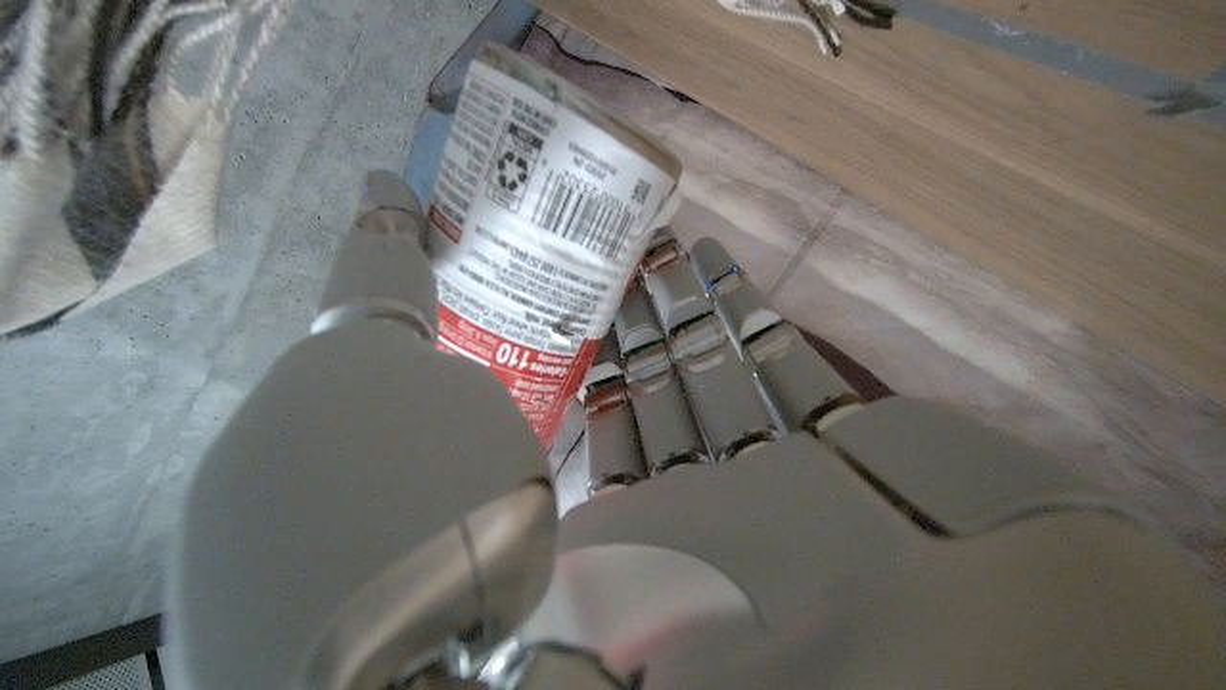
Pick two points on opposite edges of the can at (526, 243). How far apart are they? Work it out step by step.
Real size ≈ 5.1 cm
Opposite edges: (431, 191), (621, 295)
Size in the image = √((621 - 431)² + (295 - 191)²) = 217 px
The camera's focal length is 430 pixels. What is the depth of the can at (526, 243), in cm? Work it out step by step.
Distance = focal length · real size / size in the image = 430 · 5.1 / 217 = 10.1 cm
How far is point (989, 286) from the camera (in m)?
0.411
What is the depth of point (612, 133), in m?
0.090
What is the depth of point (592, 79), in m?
0.678
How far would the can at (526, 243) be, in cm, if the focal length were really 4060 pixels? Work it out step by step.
Distance = focal length · real size / size in the image = 4060 · 5.1 / 217 = 95.4 cm
